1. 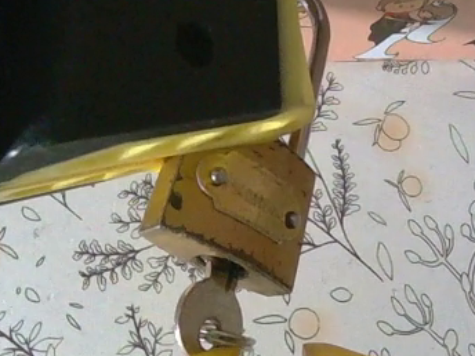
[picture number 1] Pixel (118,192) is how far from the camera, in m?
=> about 0.165 m
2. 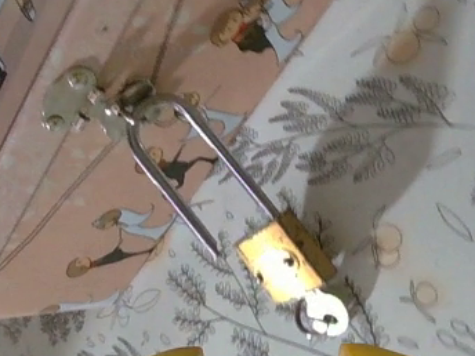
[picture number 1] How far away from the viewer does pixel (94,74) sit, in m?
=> about 0.052 m
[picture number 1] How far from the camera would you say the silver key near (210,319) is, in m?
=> about 0.090 m
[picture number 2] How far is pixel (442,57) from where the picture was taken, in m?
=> about 0.159 m
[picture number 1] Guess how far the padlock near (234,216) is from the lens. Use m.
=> about 0.091 m
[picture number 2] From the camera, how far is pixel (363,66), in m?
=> about 0.178 m
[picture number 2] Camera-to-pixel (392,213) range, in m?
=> about 0.166 m
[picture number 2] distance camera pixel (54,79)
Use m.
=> about 0.151 m
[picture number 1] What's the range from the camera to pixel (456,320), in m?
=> about 0.158 m
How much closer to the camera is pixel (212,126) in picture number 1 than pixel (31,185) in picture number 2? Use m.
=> 0.108 m
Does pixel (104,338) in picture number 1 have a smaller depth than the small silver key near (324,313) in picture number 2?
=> yep
